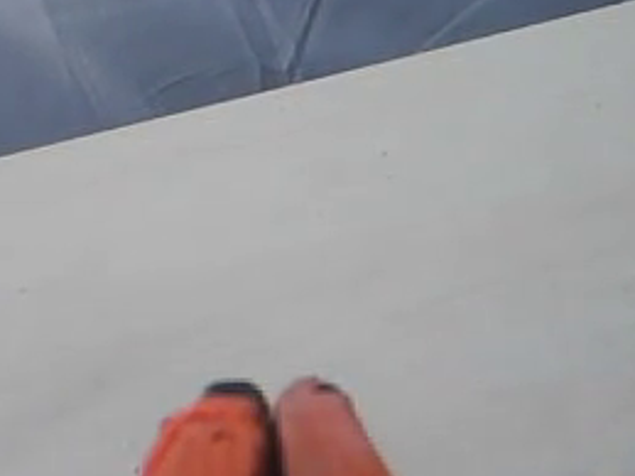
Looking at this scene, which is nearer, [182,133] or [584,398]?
[584,398]

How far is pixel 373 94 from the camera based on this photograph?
2.286ft

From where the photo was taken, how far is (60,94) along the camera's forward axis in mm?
837

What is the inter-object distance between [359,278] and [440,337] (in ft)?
0.18

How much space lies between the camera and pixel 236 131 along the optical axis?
68.8cm

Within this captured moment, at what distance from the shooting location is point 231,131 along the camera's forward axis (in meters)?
0.69

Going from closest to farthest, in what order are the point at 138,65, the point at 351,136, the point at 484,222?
the point at 484,222
the point at 351,136
the point at 138,65

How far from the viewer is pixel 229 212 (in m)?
0.63

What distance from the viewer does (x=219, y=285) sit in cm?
59.0

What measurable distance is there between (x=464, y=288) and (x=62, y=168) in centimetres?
25.0

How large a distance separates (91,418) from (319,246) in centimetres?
14.3

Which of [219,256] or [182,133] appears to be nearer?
[219,256]

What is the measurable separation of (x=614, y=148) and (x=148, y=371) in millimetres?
267

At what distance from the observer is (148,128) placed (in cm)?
70.1

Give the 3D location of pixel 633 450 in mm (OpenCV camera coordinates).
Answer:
(124, 83, 490)

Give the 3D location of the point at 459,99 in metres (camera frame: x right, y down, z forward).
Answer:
(0.081, -0.079, 0.684)

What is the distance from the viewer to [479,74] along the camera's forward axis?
0.70 m

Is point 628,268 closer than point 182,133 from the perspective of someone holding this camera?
Yes

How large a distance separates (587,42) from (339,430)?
63.6 centimetres

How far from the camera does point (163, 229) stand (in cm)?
62.9

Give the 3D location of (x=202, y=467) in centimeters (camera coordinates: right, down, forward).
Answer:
(-0.9, 1.8, 9.8)

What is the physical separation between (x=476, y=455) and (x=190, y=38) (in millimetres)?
435

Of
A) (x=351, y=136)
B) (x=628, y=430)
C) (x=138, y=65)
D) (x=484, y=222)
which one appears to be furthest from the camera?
(x=138, y=65)
